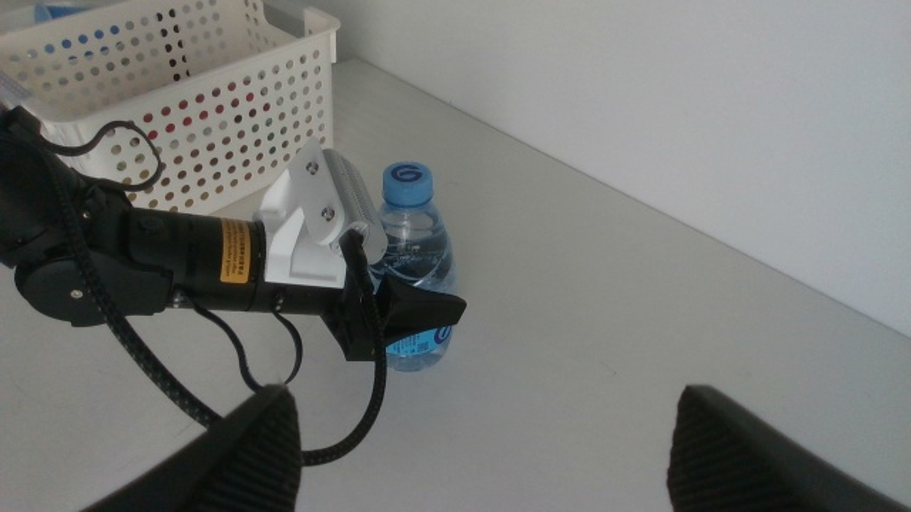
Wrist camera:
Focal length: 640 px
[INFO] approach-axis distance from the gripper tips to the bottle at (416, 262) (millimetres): 289
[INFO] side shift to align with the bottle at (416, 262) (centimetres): 3 to the left
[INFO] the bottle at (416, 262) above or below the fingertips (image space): above
